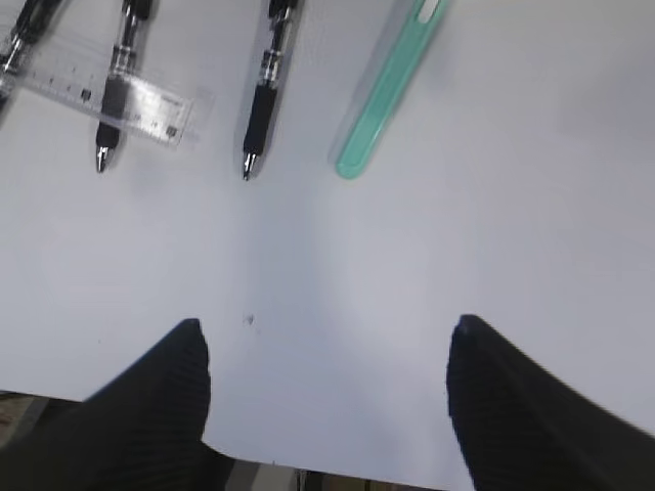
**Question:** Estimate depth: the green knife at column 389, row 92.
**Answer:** 10.6 in

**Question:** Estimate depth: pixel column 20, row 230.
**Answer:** 12.1 in

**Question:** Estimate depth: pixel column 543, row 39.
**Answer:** 10.5 in

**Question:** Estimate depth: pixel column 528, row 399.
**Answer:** 3.2 in

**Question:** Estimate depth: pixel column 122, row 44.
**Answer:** 10.8 in

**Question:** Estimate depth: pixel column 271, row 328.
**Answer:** 12.2 in

